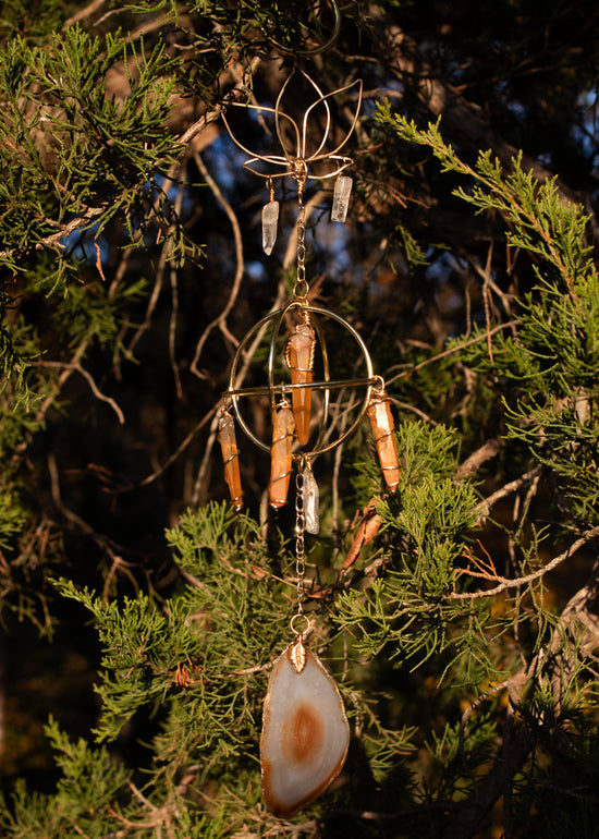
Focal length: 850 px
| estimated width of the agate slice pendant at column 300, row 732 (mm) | 41 |
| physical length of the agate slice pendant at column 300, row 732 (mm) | 85 |
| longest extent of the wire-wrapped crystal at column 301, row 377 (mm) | 57 |
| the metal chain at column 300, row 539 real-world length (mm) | 73 |
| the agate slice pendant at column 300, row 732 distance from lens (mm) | 403 |
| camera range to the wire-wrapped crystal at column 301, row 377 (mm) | 404 |
